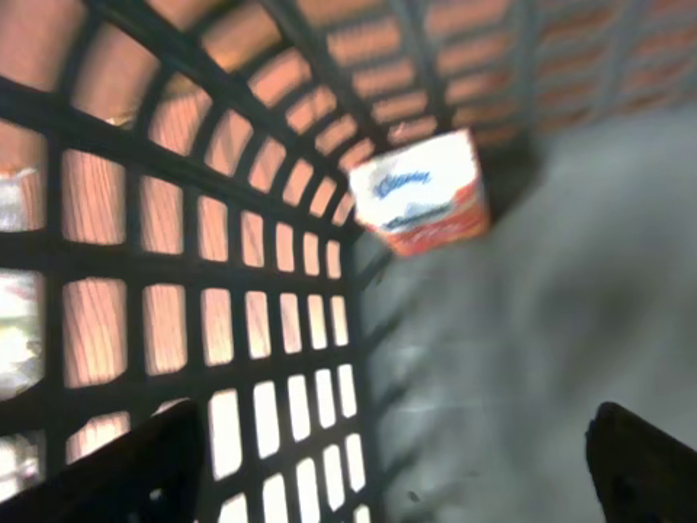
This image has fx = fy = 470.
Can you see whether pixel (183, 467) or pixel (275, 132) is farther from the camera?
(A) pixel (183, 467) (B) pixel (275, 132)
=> B
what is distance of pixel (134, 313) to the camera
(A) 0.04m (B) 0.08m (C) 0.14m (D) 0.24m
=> C
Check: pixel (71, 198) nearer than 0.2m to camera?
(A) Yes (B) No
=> A
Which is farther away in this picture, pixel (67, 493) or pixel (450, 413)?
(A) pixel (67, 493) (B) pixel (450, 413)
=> B
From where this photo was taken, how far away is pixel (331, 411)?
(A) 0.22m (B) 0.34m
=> A
